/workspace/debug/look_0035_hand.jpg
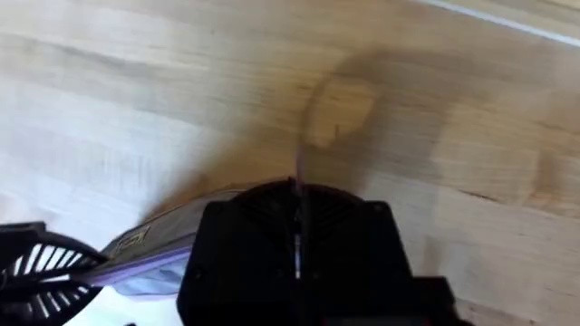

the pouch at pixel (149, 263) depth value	0.227 m
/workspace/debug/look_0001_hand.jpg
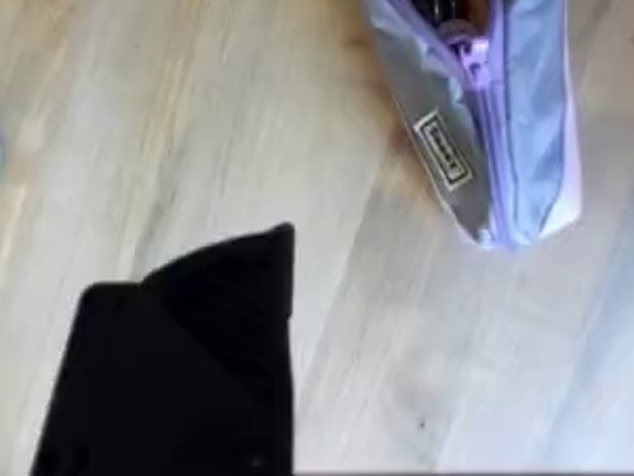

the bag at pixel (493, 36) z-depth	0.352 m
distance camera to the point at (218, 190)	0.490 m
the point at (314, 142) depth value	0.471 m
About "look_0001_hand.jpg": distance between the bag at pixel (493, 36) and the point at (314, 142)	0.149 m
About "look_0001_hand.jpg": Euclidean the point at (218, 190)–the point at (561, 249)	0.211 m
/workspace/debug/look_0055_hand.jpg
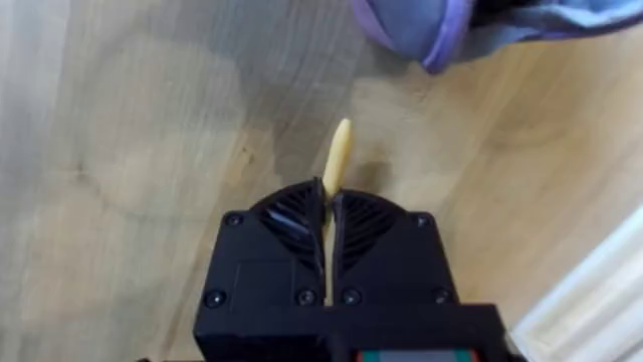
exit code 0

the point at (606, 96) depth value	0.216 m
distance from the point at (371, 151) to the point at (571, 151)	0.128 m
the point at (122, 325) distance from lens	0.253 m
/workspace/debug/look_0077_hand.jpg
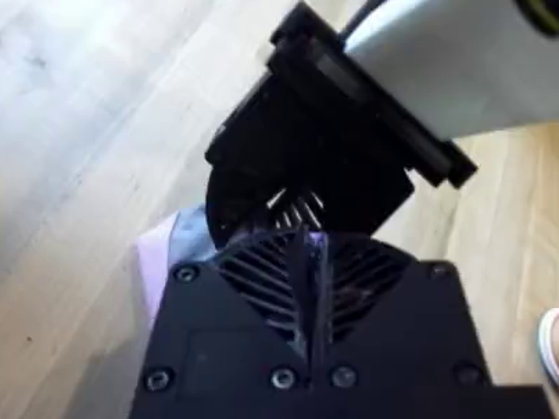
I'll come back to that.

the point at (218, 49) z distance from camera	0.407 m
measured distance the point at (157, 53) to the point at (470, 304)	0.329 m
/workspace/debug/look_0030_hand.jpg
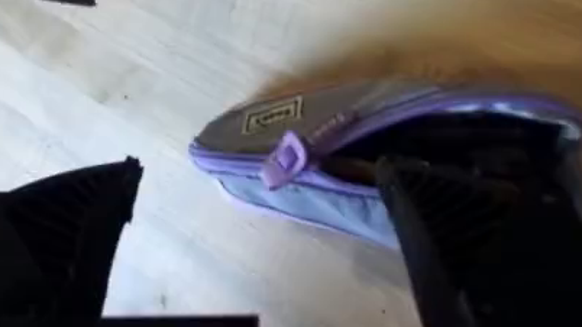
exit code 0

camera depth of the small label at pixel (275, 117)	0.310 m
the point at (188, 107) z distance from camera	0.400 m
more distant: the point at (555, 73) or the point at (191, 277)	the point at (191, 277)
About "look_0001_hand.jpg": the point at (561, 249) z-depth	0.436 m
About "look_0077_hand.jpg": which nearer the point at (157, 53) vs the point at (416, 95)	the point at (416, 95)
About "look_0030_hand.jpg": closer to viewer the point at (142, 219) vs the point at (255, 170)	the point at (255, 170)
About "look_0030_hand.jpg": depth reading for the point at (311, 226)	0.373 m
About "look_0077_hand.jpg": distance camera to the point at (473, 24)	0.137 m
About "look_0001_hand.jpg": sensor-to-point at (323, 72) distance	0.467 m
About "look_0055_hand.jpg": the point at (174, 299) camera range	0.247 m
